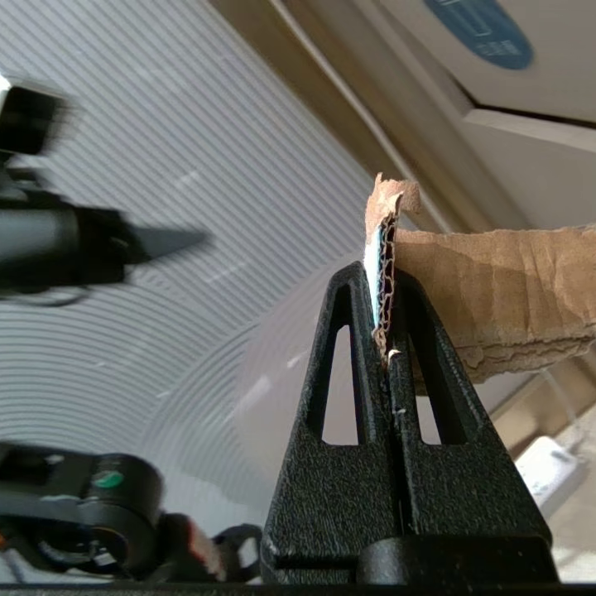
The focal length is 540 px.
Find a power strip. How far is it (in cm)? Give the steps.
Position in the image: (553, 470)
Edge pixels: (524, 451), (570, 494)
Size in the image = sqrt((570 - 524)^2 + (494 - 451)^2) = 63 px
Physical size ≈ 9.3 cm
Depth = focal length * physical size / size in the image = 540 * 9.3 / 63 = 79.7 cm
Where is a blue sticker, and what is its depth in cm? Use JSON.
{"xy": [497, 38], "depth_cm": 35.8}
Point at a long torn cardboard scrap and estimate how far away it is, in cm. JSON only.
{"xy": [531, 296], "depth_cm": 13.9}
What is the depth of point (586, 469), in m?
0.83
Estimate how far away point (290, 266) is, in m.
0.73
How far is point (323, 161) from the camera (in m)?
0.68
